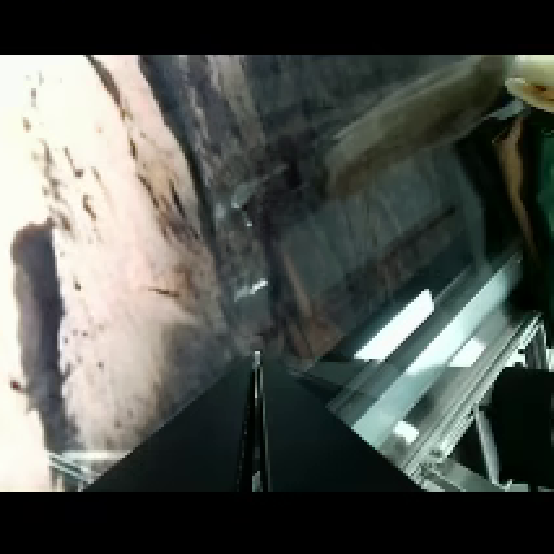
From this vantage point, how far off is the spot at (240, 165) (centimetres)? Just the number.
48.6
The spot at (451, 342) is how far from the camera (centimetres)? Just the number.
73.0
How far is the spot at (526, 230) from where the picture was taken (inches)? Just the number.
32.9
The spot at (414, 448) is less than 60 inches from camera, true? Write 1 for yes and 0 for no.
1
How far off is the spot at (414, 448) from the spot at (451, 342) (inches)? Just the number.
5.3
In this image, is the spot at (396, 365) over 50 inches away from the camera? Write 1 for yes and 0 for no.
0
